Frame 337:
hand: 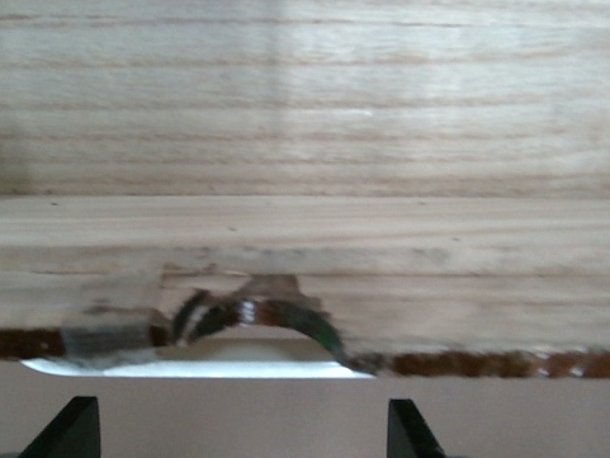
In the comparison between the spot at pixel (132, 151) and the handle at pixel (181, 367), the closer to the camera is the handle at pixel (181, 367).
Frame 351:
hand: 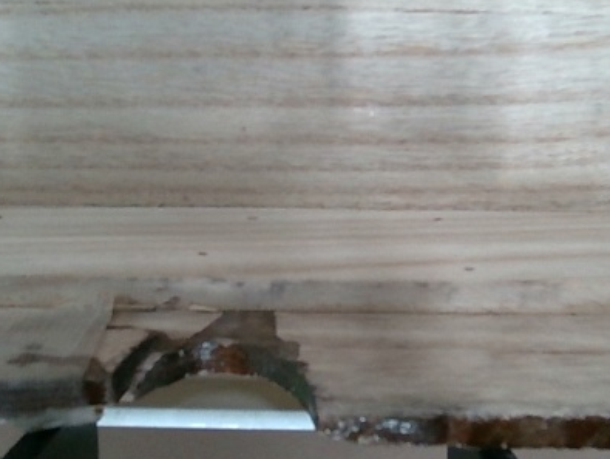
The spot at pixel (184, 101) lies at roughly 15.8 cm from the camera.
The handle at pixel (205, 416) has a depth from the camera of 13.5 cm.
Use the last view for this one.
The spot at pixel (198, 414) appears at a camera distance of 13.5 cm.
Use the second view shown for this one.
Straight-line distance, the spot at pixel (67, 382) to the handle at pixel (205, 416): 3.2 cm.
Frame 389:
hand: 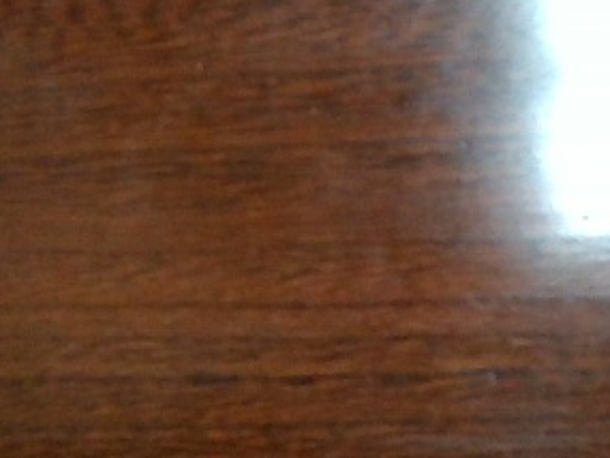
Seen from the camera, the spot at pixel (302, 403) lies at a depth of 10.1 cm.
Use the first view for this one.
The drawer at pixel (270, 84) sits 15.4 cm from the camera.
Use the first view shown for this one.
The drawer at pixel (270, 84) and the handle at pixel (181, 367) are 8.9 cm apart.
